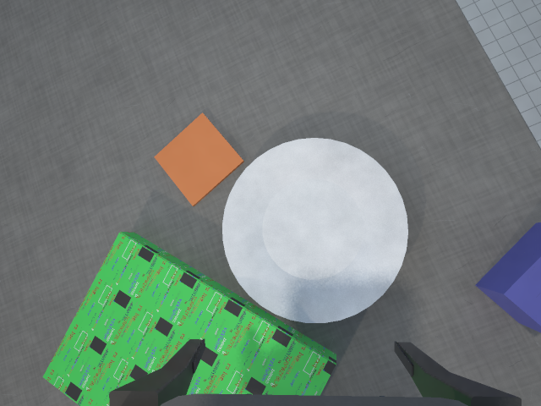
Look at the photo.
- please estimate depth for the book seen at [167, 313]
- Depth: 33 centimeters.
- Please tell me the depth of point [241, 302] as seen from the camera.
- Roughly 33 centimeters.
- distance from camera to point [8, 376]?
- I'd say 38 centimeters.
